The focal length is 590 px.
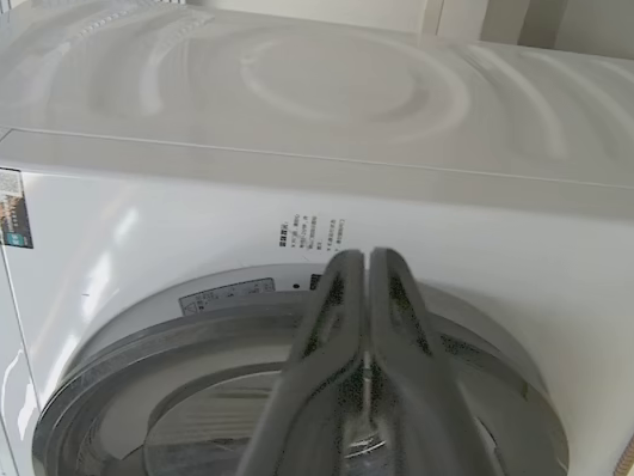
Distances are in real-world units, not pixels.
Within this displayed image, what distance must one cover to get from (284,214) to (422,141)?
0.141 m

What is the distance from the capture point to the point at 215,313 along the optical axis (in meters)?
0.428

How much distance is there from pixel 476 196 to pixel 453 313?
9.0 centimetres

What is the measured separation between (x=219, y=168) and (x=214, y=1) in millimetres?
919

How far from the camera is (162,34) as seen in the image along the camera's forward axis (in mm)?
600

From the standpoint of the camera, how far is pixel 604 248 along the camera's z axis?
0.443 m

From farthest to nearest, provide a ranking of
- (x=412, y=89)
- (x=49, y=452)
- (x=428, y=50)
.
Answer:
(x=428, y=50) → (x=412, y=89) → (x=49, y=452)

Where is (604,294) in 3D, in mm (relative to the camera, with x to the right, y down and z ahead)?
(234, 47, 472)

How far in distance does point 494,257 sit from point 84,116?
13.14 inches

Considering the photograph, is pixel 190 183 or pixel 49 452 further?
pixel 49 452

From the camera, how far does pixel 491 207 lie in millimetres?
421

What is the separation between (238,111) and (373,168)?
12.8 centimetres

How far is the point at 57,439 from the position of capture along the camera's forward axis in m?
0.491

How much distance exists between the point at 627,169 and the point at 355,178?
24.8cm

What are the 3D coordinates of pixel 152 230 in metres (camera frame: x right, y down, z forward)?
(-0.119, -0.006, 0.433)

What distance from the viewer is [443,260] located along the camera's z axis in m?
0.448

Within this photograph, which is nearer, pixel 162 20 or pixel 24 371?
pixel 24 371

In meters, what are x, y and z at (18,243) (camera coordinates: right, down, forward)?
(-0.218, 0.003, 0.442)

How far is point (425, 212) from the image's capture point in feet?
1.381

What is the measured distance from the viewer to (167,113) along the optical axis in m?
0.471

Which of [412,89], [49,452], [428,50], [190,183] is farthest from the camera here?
[428,50]

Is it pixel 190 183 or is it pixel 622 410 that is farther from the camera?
pixel 622 410

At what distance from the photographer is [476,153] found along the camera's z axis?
1.565 ft
